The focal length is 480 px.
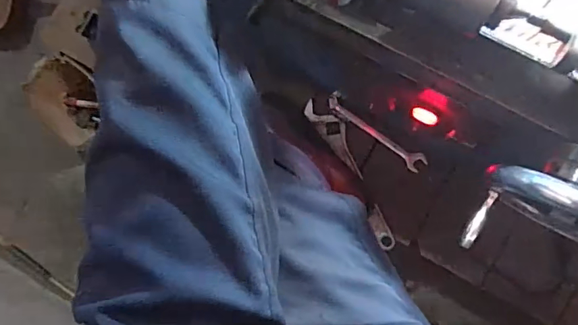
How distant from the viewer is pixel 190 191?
25.0 cm

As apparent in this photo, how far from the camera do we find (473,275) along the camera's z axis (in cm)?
82.2

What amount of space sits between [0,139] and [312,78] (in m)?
1.057

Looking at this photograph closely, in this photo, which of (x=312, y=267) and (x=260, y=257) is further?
(x=312, y=267)

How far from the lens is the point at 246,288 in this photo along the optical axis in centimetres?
25.9

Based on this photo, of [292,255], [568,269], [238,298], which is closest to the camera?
[238,298]

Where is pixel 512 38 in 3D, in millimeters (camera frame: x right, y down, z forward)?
(144, -80, 311)

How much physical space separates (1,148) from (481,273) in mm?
1324

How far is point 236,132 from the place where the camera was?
0.275 meters

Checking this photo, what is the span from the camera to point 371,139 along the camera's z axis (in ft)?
2.797

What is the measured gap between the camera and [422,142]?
0.827m

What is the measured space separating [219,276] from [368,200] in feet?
2.088

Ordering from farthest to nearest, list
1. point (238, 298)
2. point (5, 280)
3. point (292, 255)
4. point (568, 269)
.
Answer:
point (5, 280), point (568, 269), point (292, 255), point (238, 298)

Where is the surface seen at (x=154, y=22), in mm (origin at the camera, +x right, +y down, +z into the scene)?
(-69, -72, 246)

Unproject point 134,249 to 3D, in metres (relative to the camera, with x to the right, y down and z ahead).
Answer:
(-0.081, 0.046, 0.253)

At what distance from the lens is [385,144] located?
84.7 centimetres

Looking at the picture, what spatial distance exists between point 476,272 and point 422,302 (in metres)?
0.192

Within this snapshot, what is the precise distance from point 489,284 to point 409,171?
23.4cm

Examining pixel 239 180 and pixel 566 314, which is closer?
pixel 239 180

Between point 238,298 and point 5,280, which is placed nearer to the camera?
point 238,298

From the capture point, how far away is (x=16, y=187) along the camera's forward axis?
143.8 cm

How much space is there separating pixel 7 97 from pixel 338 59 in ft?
3.587

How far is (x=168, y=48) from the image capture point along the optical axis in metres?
0.252
